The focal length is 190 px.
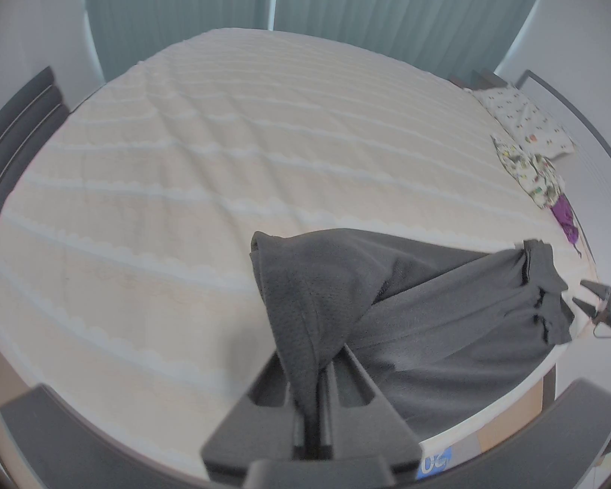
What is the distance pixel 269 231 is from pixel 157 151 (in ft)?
0.62

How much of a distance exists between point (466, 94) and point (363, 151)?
1339 millimetres

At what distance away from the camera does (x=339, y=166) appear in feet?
0.76

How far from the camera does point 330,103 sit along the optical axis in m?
0.31

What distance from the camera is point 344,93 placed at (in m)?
0.34

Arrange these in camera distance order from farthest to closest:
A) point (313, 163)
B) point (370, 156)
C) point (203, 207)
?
point (370, 156)
point (313, 163)
point (203, 207)

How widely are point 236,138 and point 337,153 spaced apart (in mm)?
136

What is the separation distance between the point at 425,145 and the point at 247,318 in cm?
40.6

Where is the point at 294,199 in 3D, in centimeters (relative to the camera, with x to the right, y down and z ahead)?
(-1.2, -4.6, 19.8)

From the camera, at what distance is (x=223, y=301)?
0.483 feet

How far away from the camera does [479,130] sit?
0.47 m

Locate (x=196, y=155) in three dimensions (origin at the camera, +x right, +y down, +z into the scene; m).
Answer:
(-0.133, -0.106, 0.203)

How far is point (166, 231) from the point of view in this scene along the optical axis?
161mm

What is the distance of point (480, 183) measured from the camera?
0.972ft

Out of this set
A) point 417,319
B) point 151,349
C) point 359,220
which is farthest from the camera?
point 359,220

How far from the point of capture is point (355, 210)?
206 mm

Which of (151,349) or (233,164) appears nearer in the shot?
(151,349)

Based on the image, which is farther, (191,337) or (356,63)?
(356,63)

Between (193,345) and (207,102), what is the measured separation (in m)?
0.34

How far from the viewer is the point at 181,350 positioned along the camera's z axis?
0.407 feet

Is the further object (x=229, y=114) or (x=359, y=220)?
(x=229, y=114)

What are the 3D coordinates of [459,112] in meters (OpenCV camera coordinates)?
(0.567, -0.477, 0.498)

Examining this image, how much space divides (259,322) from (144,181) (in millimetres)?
200
